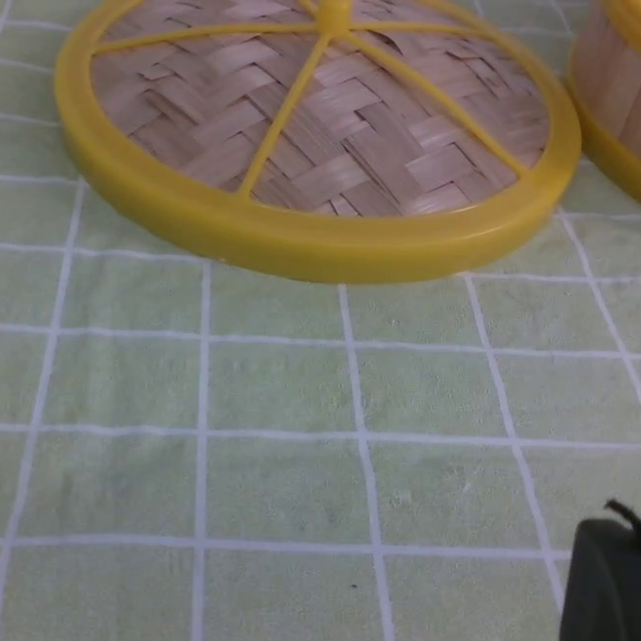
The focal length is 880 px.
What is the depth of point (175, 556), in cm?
22.3
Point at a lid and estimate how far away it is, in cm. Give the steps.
Pixel: (277, 120)
Edges: (68, 140), (579, 140)
Apparent span = 579 - 68 = 511 px
Physical span ≈ 20.0 cm
Depth = focal length · physical span / apparent span = 880 · 20.0 / 511 = 34.4 cm
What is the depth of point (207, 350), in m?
0.275
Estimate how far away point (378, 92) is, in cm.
33.3
